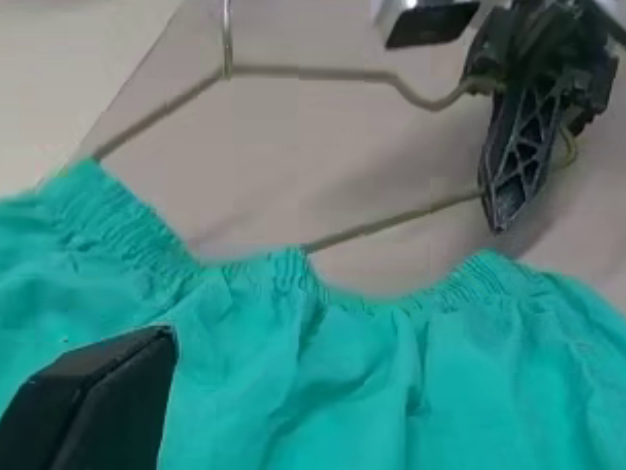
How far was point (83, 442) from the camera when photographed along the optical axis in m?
0.073

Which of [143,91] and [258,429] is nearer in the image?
[258,429]

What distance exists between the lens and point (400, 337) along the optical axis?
1.021ft

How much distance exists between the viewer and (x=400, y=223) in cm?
42.0

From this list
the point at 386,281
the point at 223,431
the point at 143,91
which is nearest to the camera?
the point at 223,431

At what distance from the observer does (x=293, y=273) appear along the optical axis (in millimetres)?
355

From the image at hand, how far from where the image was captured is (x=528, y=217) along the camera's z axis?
1.365 feet

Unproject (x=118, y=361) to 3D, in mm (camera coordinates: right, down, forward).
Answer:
(-21, 14, 87)

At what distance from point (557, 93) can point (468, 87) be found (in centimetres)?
4.2

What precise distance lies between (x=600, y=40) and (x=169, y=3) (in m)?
0.450

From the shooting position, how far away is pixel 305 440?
0.283 m

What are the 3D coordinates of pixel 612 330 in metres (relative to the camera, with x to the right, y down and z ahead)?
(0.119, 0.038, 0.316)

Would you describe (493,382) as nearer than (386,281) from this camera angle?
Yes

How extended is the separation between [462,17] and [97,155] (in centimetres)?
24.8

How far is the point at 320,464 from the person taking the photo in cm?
27.3

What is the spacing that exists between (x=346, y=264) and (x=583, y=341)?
4.91 inches

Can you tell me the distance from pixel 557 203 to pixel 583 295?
103 mm

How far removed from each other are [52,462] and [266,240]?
35.1 centimetres

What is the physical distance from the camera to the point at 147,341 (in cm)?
9.6

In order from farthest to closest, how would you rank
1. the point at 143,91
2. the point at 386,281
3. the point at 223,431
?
the point at 143,91 > the point at 386,281 > the point at 223,431

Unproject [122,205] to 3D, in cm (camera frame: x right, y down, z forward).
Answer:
(-9.1, -1.3, 39.6)

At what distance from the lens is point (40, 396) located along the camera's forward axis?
78 millimetres
